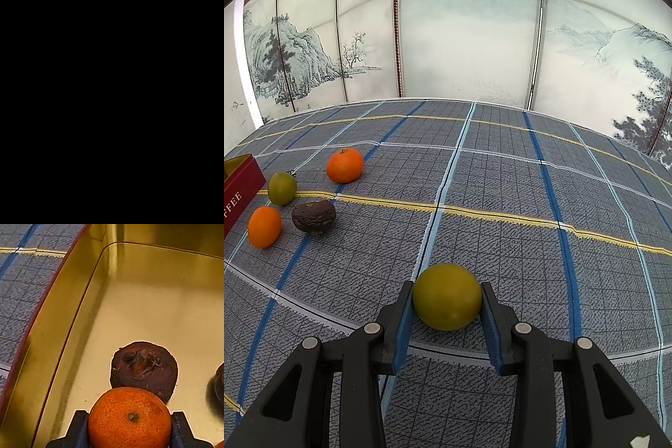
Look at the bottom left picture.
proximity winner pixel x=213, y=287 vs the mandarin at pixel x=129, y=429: The mandarin at pixel x=129, y=429
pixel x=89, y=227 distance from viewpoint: 15.5 centimeters
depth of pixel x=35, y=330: 11.8 centimeters
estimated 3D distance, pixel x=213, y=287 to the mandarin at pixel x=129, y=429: 13.2 centimeters
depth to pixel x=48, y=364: 14.2 centimeters
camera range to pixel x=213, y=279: 18.7 centimeters
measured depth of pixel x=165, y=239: 19.5 centimeters
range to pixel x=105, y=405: 10.7 centimeters
